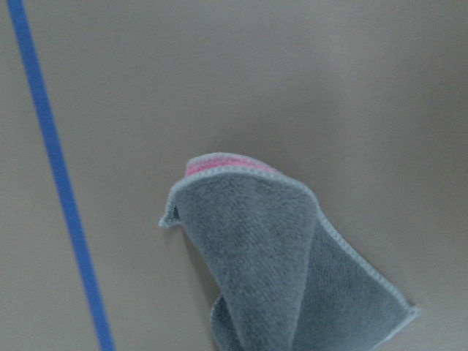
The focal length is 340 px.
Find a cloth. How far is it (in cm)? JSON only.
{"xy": [300, 292], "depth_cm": 16.6}
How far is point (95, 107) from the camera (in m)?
0.21
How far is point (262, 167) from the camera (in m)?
0.19
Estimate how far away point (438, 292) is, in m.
0.21
